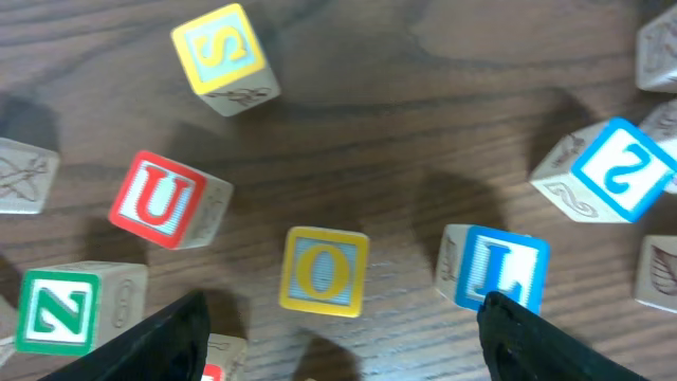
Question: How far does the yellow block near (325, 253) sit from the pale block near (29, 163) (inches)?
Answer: About 5.4 inches.

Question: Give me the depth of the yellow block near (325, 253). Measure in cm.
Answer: Estimated at 12.5 centimeters.

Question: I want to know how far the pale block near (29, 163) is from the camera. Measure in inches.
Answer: Depth: 5.8 inches.

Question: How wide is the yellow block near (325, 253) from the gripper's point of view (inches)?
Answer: Probably around 1.1 inches.

